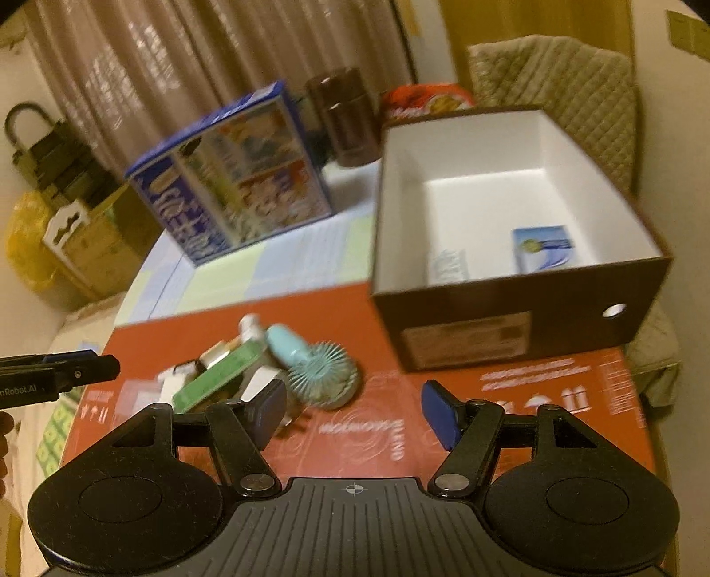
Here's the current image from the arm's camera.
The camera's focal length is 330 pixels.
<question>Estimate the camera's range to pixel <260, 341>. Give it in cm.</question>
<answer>Maybe 33.6 cm.</answer>
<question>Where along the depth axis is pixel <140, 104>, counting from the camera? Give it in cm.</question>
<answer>About 121.7 cm.</answer>
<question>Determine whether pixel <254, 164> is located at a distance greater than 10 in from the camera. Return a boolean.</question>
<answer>True</answer>
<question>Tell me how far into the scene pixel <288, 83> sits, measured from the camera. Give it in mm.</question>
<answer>About 1262 mm.</answer>
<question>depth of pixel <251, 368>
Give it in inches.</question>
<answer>It's roughly 12.3 in from the lens.</answer>
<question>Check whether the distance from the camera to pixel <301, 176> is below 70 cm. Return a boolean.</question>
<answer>True</answer>
